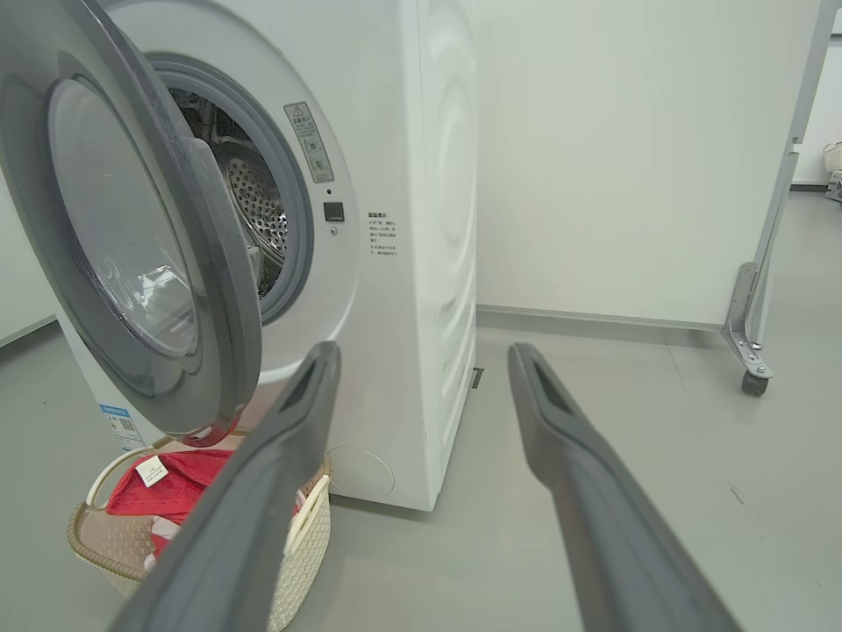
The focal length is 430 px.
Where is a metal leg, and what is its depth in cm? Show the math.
Location: (733, 332)
Endpoints: (737, 278), (751, 393)
Size in the image = sqrt((751 - 737)^2 + (393 - 278)^2) = 116 px
True size: about 24.8 cm
Depth = focal length * true size / size in the image = 430 * 24.8 / 116 = 91.9 cm
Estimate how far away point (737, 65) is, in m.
0.751
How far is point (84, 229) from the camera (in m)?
0.574
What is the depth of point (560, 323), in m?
1.187
